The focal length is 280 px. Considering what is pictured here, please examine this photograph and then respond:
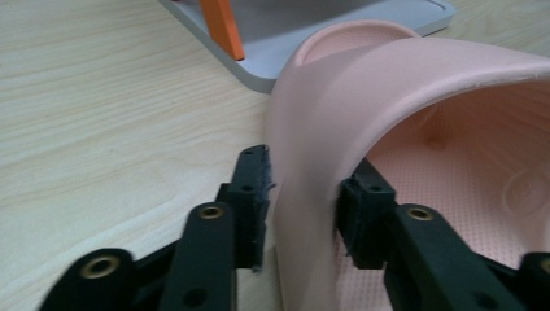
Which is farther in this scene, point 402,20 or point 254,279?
point 402,20

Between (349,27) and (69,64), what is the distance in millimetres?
193

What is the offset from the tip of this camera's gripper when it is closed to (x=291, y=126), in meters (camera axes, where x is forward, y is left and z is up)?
(-0.007, 0.004, 0.018)

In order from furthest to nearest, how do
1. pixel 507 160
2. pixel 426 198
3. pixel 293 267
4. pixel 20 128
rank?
pixel 20 128 → pixel 426 198 → pixel 507 160 → pixel 293 267

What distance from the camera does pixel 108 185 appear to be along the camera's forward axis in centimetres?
13.7

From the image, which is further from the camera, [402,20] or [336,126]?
[402,20]

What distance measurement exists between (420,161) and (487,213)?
40 mm

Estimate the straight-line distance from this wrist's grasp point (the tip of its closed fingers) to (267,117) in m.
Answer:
0.057

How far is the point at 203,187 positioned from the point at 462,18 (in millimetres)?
326

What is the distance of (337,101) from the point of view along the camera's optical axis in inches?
3.40

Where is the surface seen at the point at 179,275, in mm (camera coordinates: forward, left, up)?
(50, 17, -22)

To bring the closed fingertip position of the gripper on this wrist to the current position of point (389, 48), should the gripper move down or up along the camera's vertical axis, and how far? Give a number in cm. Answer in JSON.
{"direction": "up", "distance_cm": 4.3}

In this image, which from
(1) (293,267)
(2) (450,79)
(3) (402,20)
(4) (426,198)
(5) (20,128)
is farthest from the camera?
(3) (402,20)

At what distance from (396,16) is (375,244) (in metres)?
0.259

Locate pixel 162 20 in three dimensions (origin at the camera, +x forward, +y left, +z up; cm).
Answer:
(24.6, 9.9, 11.9)

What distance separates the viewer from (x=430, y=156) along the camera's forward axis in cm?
15.3

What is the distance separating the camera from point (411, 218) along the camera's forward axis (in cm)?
6.5

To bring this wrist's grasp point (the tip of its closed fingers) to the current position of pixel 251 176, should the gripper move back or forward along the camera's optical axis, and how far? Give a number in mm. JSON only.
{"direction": "back", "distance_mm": 31}

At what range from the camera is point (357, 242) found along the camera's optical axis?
0.241 ft

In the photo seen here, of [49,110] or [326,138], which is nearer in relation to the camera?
[326,138]

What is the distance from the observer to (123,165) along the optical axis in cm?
14.6

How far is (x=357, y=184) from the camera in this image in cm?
7.4

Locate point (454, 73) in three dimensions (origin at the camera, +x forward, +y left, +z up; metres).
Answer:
(0.069, -0.044, 0.020)

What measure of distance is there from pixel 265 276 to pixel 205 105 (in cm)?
11.1

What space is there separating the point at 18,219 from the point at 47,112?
0.072 m

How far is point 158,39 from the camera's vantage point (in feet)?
0.738

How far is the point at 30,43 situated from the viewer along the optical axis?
0.685 ft
